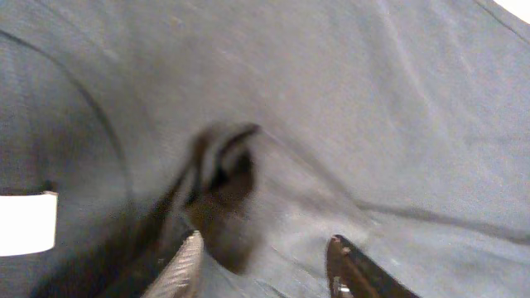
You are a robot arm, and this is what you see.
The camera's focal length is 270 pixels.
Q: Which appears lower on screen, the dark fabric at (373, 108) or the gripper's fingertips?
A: the gripper's fingertips
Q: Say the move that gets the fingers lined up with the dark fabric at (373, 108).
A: right: 3.4 inches, up: 0.3 inches
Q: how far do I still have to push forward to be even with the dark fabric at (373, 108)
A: approx. 5.4 inches
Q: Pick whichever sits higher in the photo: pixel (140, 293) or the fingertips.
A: the fingertips
